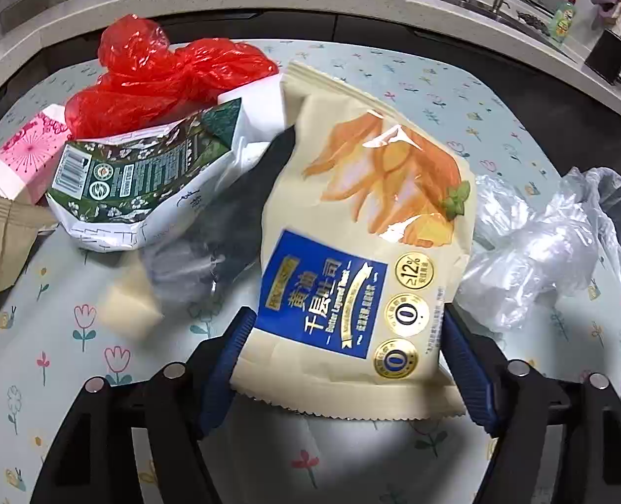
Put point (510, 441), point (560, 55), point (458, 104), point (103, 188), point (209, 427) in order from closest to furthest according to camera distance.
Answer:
point (510, 441)
point (209, 427)
point (103, 188)
point (458, 104)
point (560, 55)

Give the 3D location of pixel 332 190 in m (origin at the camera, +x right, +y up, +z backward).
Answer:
(0.008, 0.022, -0.107)

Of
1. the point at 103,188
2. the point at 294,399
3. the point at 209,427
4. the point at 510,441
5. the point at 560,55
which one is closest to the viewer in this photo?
the point at 510,441

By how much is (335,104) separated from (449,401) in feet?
0.41

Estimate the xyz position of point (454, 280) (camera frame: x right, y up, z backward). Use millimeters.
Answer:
(55, -12, -107)

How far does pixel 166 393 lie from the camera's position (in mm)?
69

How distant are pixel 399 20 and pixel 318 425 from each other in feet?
1.54

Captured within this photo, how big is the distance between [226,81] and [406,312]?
18.4 centimetres

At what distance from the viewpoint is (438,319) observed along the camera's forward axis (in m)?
0.10

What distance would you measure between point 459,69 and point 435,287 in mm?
372

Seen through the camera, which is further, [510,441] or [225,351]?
[225,351]

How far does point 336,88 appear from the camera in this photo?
0.11 meters

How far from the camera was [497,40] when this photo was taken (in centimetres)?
33.4

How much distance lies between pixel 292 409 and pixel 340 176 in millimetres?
86

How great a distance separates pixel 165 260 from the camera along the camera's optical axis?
140mm

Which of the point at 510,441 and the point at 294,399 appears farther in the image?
the point at 294,399

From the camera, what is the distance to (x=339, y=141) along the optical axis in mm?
110

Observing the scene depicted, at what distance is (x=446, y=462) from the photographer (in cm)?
9.8

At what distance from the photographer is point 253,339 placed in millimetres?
102

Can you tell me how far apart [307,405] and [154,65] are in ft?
0.65

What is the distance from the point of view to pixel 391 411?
99 millimetres

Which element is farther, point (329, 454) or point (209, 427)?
point (329, 454)

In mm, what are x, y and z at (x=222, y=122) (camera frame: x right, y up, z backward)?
(-43, 61, -131)
